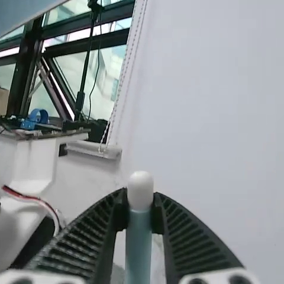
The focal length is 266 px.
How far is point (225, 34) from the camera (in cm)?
57.0
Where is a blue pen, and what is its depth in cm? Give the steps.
Pixel: (139, 249)
Opposite edges: (127, 227), (150, 228)
Size in pixels = √((150 − 127)² + (228 − 227)²) = 23 px
Real size ≈ 1.1 cm
Distance = focal length × real size / size in pixels = 266 × 1.1 / 23 = 12.7 cm
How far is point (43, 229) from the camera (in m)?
0.156
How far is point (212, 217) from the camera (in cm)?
48.5
